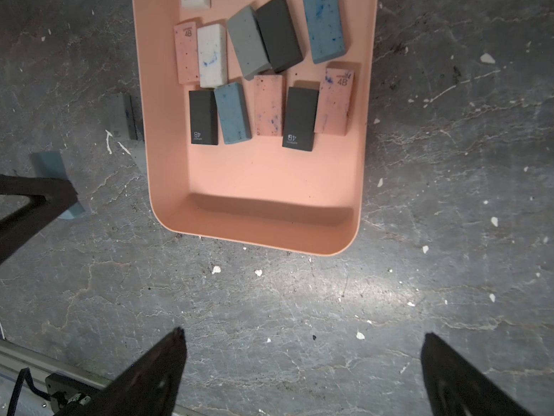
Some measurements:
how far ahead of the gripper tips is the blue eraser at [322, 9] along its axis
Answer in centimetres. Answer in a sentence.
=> In the gripper's forward direction, the gap from the tips to the blue eraser at [322, 9] measures 15.6 cm.
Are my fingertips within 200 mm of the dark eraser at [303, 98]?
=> yep
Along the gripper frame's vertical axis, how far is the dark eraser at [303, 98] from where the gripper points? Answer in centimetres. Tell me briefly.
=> You'd move 7.5 cm up.
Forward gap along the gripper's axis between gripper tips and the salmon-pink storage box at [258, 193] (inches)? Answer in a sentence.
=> In the pointing direction, the distance still to close between the jaws and the salmon-pink storage box at [258, 193] is 5.9 in.
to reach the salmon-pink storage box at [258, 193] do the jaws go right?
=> nope
